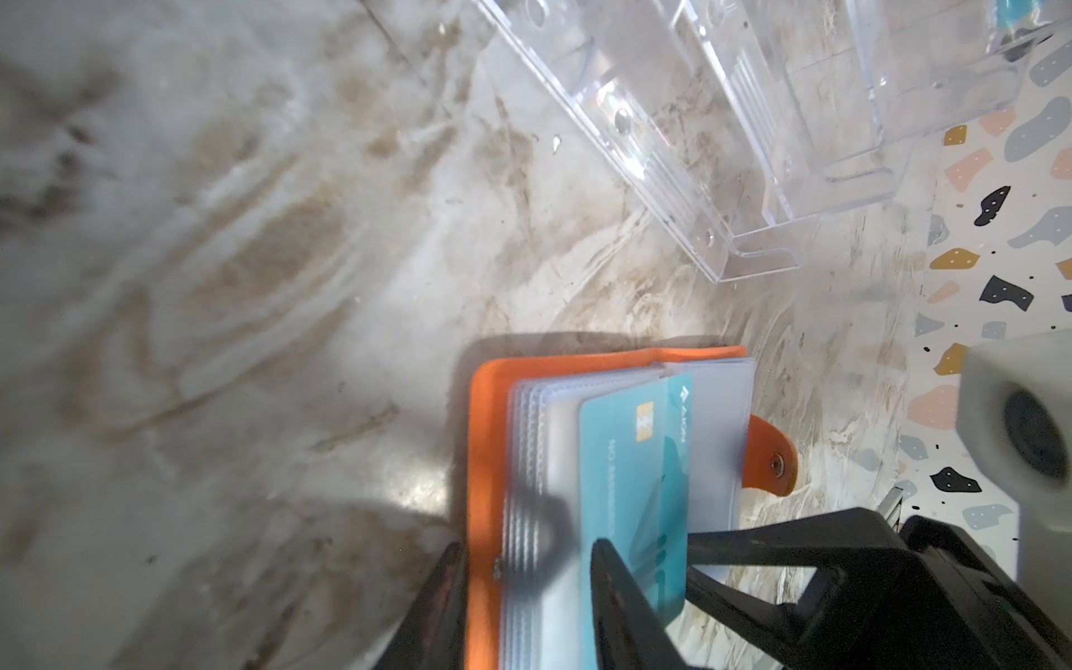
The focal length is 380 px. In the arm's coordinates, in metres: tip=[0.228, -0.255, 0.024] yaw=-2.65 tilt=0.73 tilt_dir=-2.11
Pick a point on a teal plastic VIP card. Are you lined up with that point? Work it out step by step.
Teal plastic VIP card: at (638, 422)
Where the gripper would land if lowered vertically: (525, 570)
Error right in the picture ≈ 0.041 m
Error up in the picture ≈ 0.029 m
Picture right, in the arm's axes = (cos(yaw), sin(yaw)) = (cos(-2.65), sin(-2.65)) = (-0.882, -0.472)
Picture up, in the arm's axes = (-sin(yaw), cos(yaw)) = (0.472, -0.882)
Move = error right × picture right + error up × picture up = 0.041 × (-0.882, -0.472) + 0.029 × (0.472, -0.882) = (-0.022, -0.045) m
Goal = tip + move = (0.228, -0.255) + (-0.022, -0.045) = (0.206, -0.300) m
Length of the move = √((-0.022)² + (-0.045)²) = 0.050 m
Lined up (within 0.02 m)? 0.050 ≥ 0.02, so no
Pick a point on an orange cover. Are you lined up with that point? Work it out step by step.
Orange cover: at (772, 452)
Where the gripper would land if lowered vertically: (525, 570)
Error right in the picture ≈ 0.130 m
Error up in the picture ≈ 0.002 m
Picture right, in the arm's axes = (cos(yaw), sin(yaw)) = (cos(-2.65), sin(-2.65)) = (-0.882, -0.472)
Picture up, in the arm's axes = (-sin(yaw), cos(yaw)) = (0.472, -0.882)
Move = error right × picture right + error up × picture up = 0.130 × (-0.882, -0.472) + 0.002 × (0.472, -0.882) = (-0.114, -0.063) m
Goal = tip + move = (0.228, -0.255) + (-0.114, -0.063) = (0.114, -0.318) m
Length of the move = √((-0.114)² + (-0.063)²) = 0.130 m
Lined up (within 0.02 m)? 0.130 ≥ 0.02, so no
